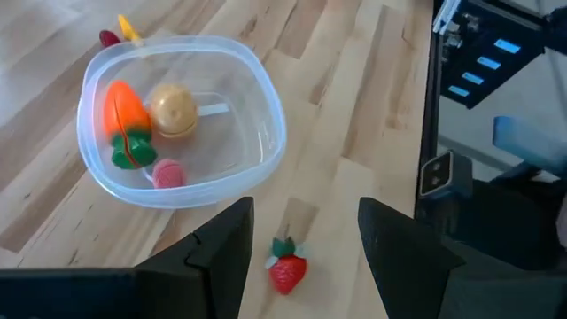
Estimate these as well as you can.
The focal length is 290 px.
Which is in closer range of the fingertips, the red strawberry at (286, 270) or the orange carrot at (124, 111)?
The red strawberry
